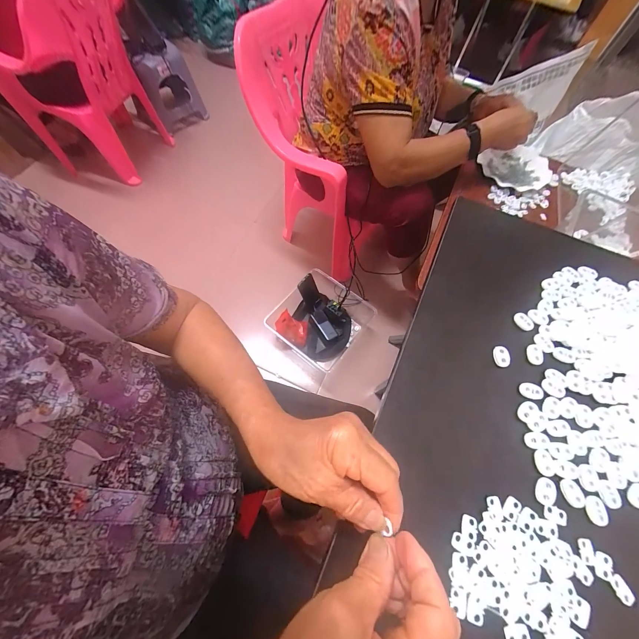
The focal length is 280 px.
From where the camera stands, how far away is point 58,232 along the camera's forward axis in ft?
0.65

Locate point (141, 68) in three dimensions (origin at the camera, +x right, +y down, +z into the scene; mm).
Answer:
(-953, -1338, 1485)

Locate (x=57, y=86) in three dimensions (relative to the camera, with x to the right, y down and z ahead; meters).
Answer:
(-1.011, -0.898, 1.074)

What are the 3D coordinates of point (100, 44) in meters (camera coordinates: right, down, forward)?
(-0.857, -1.078, 1.089)

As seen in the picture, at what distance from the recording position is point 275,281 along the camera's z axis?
4.583 ft

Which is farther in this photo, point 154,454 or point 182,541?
point 182,541

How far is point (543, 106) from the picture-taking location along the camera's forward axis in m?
1.01

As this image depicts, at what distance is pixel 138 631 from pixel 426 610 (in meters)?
0.27

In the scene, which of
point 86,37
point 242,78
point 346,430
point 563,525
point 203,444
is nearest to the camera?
point 346,430

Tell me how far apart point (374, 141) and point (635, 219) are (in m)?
0.64

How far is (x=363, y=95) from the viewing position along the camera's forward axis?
611mm

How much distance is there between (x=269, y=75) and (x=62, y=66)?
2.615 ft

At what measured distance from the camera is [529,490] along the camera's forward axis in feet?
0.84

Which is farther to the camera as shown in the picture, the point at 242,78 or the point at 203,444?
the point at 242,78

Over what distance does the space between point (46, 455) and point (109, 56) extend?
1704mm

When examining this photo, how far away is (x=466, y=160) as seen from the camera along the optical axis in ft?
2.21

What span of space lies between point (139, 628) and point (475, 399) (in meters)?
0.38

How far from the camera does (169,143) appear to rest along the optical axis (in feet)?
5.53

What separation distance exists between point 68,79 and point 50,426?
1.55 metres

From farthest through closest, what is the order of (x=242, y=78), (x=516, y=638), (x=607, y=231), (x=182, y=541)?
(x=242, y=78) > (x=607, y=231) > (x=182, y=541) > (x=516, y=638)

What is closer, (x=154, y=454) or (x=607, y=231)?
(x=154, y=454)

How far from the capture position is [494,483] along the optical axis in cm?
25.8

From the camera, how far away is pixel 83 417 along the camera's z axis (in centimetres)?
19.7
